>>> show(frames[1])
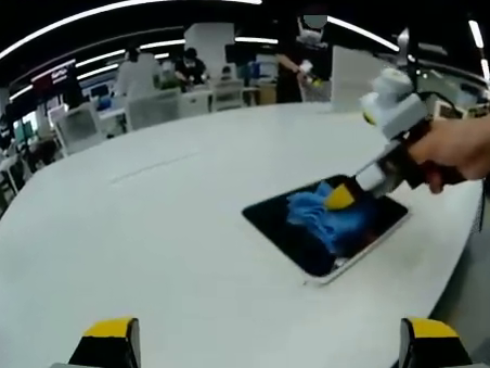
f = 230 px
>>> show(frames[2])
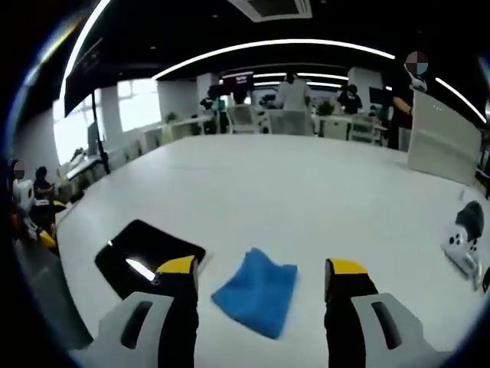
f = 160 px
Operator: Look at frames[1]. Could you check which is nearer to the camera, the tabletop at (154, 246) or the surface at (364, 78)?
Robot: tabletop at (154, 246)
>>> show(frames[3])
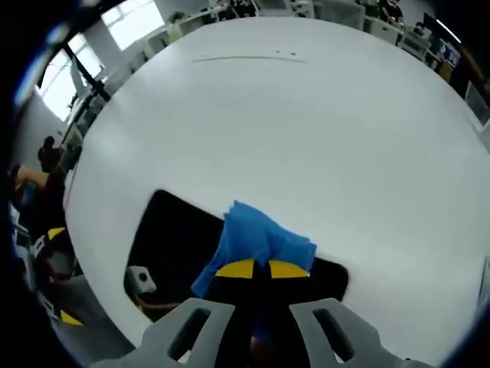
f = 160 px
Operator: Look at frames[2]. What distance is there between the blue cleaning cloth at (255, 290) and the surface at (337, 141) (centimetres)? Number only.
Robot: 97
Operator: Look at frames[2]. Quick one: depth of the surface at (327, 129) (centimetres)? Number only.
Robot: 241
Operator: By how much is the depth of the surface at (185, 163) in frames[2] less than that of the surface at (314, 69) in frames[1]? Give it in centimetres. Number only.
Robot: 81
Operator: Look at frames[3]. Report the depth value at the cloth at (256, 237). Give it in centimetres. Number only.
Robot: 12
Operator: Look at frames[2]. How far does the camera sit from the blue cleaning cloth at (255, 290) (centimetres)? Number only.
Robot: 17
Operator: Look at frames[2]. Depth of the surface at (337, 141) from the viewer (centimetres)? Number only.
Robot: 88
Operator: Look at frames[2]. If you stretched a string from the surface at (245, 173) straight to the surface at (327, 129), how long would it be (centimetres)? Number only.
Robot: 246
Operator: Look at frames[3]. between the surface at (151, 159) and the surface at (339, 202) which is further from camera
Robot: surface at (151, 159)
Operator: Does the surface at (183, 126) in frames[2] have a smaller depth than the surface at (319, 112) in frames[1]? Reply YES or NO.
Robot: NO
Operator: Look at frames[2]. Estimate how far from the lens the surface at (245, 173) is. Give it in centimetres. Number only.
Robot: 51
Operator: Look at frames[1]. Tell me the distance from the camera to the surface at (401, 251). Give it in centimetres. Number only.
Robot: 23
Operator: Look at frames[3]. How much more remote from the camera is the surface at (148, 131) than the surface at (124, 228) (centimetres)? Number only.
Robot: 6
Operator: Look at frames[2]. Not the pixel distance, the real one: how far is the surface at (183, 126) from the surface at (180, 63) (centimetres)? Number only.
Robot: 237
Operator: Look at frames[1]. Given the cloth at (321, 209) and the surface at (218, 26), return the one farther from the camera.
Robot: surface at (218, 26)
